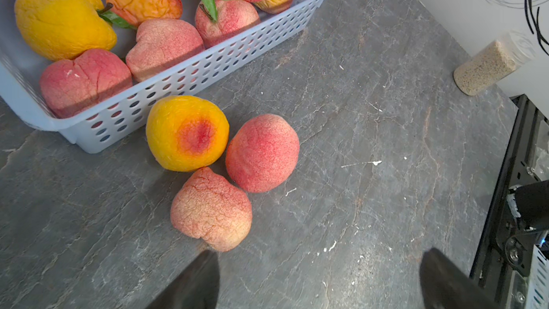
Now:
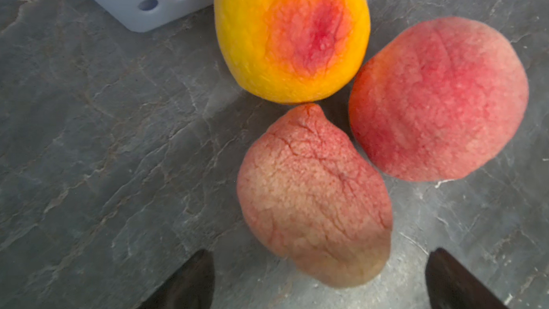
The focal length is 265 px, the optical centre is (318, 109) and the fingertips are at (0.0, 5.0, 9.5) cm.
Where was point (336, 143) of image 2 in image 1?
[217, 180]
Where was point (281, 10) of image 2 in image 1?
[182, 131]
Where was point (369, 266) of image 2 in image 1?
[238, 227]
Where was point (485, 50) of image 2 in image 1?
[271, 128]
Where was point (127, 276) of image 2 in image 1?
[105, 295]
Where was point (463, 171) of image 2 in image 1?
[278, 178]
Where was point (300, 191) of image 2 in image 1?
[202, 203]
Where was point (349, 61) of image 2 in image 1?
[217, 144]
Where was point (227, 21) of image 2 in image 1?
[157, 139]
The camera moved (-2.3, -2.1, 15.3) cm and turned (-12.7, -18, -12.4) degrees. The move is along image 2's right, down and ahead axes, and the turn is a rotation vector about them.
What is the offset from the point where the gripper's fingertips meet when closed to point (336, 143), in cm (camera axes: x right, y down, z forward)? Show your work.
Same point in image 1: (217, 180)
Lens distortion: small, but non-square pixels can throw off triangulation
Estimated depth ≈ 10.0 cm
Right of the camera = (x - centre x) · depth / focal length = (336 - 318) · 10.0 / 265 = 0.7 cm
Down from the camera = (y - centre y) · depth / focal length = (143 - 109) · 10.0 / 265 = 1.3 cm
From the fingertips = (right, down, depth) - fingertips = (0.7, 1.3, 10.0) - (0.0, 5.0, 9.5) = (0.7, -3.7, 0.5) cm
Would the fingertips close on that exact spot? no
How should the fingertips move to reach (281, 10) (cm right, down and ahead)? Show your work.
Same point in image 1: (182, 131)
Lens distortion: small, but non-square pixels can throw off triangulation
Estimated depth ≈ 9.3 cm
Right of the camera ≈ -1.3 cm
Down from the camera ≈ -3.3 cm
From the fingertips = (right, down, depth) - fingertips = (-1.3, -3.3, 9.3) - (0.0, 5.0, 9.5) = (-1.3, -8.3, -0.2) cm
Would the fingertips close on that exact spot? no
